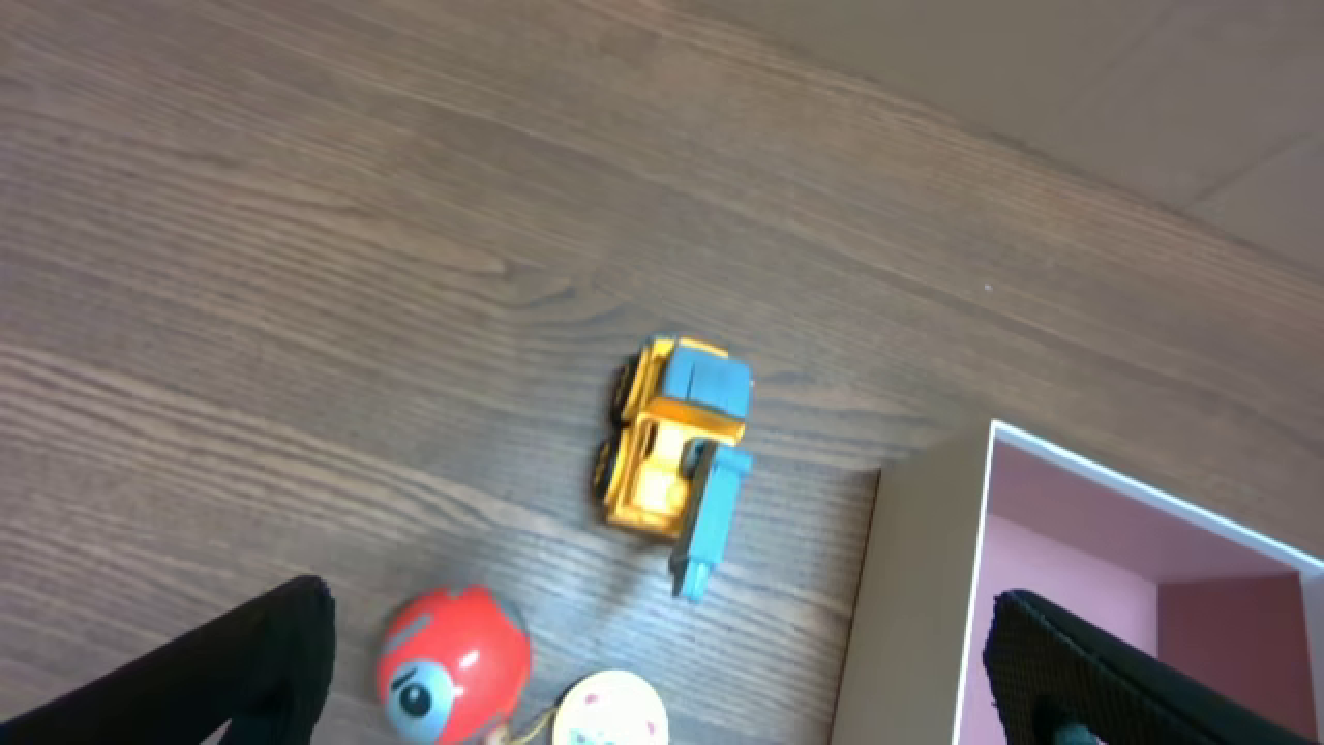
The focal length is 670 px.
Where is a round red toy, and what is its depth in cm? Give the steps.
Pixel: (458, 652)
Endpoints: (379, 664), (530, 664)
Apparent span = 530 - 379 = 151 px
Physical span ≈ 5.4 cm
Distance = focal length · physical span / apparent span = 670 · 5.4 / 151 = 24.0 cm
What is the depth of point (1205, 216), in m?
0.528
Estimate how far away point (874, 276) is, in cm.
42.9
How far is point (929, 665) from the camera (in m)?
0.274
